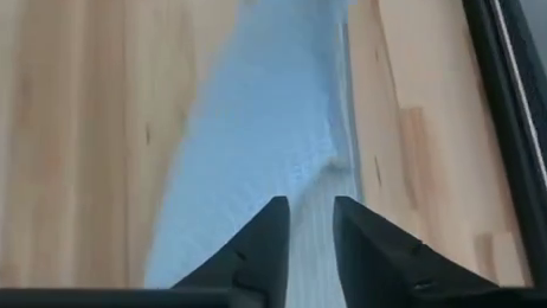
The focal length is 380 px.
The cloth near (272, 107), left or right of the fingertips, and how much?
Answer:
1.3 cm to the left
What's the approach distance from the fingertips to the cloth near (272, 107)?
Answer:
19.5 cm
